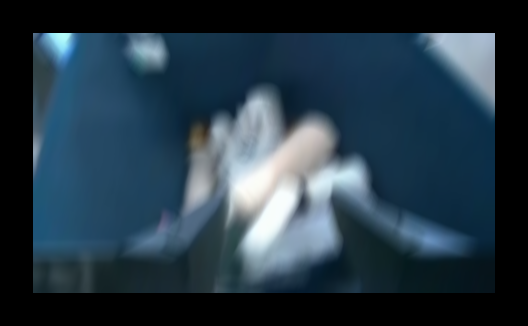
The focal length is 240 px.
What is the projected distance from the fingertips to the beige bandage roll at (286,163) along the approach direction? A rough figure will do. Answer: 17 cm ahead.
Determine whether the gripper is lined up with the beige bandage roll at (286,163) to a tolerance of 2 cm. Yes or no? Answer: no
